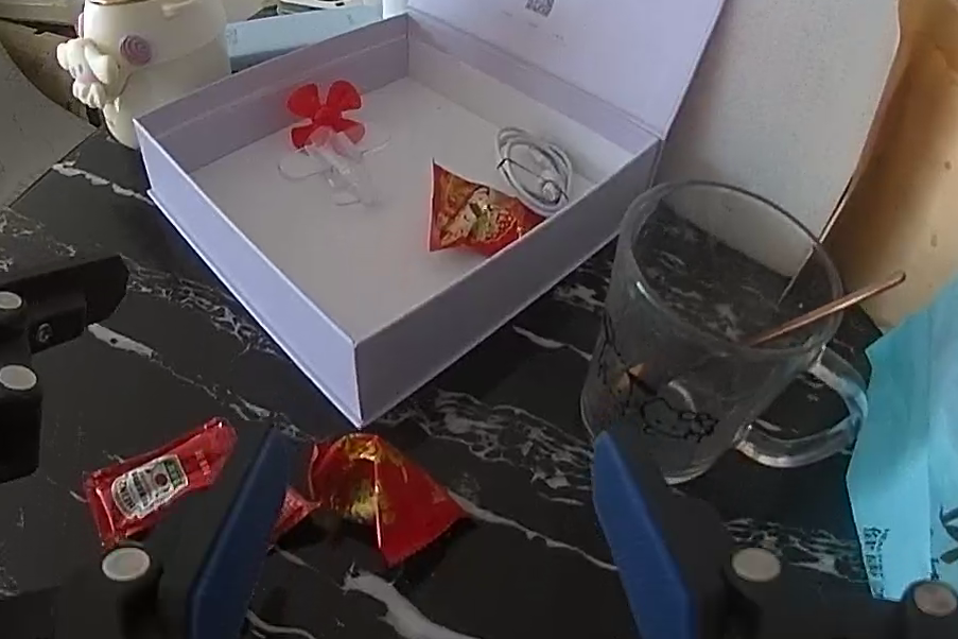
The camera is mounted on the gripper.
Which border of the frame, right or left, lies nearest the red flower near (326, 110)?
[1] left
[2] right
1
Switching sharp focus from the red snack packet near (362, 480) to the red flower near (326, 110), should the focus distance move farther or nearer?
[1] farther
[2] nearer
1
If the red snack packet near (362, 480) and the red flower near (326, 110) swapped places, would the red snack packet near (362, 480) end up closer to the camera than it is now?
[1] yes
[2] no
2
